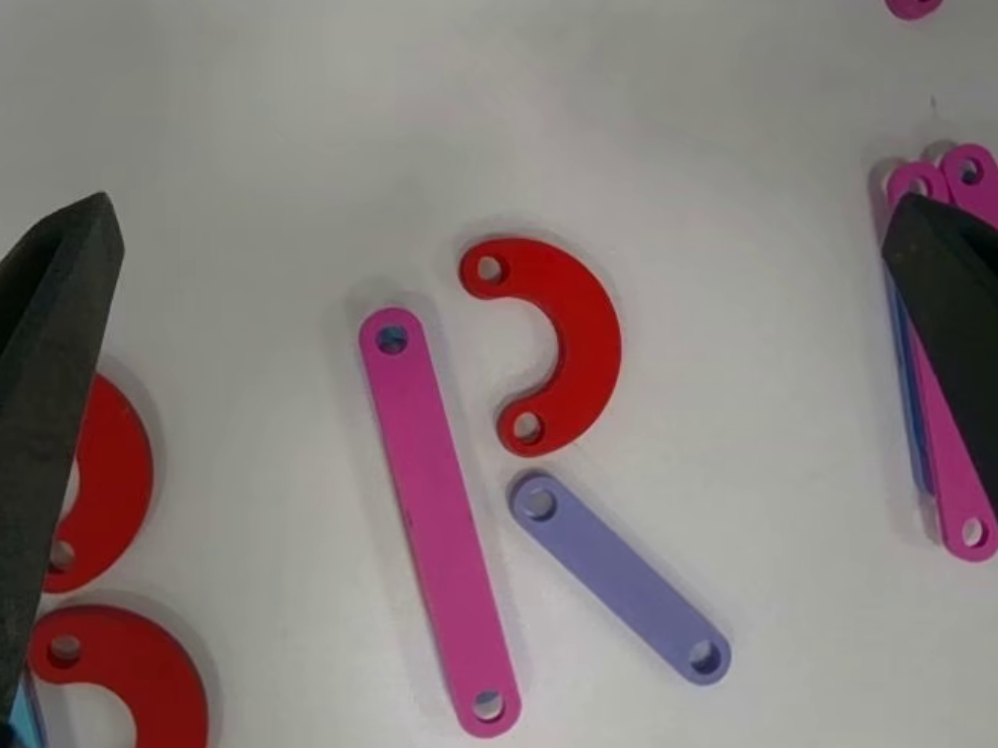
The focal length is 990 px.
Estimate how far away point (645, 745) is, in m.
0.31
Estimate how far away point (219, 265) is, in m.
0.30
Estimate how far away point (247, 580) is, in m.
0.30
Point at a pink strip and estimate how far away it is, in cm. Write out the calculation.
Position in the image: (414, 422)
Edge pixels: (383, 309), (494, 734)
Size in pixels = sqrt((494 - 383)^2 + (734 - 309)^2) = 439 px
Real size: about 13.2 cm
Distance = focal length * real size / size in pixels = 990 * 13.2 / 439 = 29.8 cm
